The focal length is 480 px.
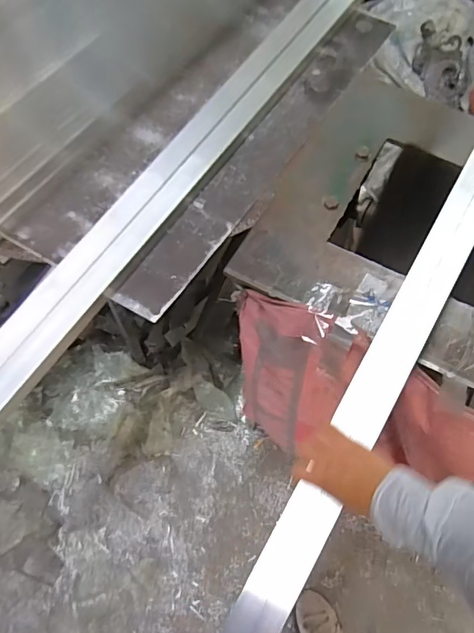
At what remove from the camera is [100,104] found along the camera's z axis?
42.31 inches

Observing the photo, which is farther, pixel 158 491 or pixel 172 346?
pixel 172 346

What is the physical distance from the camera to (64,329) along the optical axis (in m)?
0.87

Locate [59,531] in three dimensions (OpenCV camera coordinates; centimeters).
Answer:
(-45.9, 56.3, 123.7)

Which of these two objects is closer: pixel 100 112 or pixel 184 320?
pixel 100 112

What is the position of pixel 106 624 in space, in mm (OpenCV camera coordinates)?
(-323, 756, 1117)

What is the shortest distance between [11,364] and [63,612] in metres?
0.72

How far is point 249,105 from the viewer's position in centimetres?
111.3

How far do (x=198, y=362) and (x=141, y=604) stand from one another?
2.099ft

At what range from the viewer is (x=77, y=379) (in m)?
1.34

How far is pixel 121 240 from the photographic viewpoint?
941 millimetres

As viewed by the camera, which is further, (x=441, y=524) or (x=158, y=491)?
(x=158, y=491)

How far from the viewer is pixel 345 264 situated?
0.73m

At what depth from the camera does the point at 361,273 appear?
2.391 ft

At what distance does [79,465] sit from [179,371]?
0.36 m

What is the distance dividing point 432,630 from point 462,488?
3.019ft

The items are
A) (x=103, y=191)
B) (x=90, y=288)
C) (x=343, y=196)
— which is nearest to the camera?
(x=343, y=196)

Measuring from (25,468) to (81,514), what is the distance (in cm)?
18.9

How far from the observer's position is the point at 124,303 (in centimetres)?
90.4

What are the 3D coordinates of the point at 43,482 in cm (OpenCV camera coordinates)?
(-50.4, 44.5, 128.1)

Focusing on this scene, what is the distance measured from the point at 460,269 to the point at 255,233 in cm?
30.7

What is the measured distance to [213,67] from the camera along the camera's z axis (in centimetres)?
118.4

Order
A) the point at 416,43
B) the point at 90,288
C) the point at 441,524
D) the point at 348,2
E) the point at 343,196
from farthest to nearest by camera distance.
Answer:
the point at 416,43, the point at 348,2, the point at 90,288, the point at 343,196, the point at 441,524
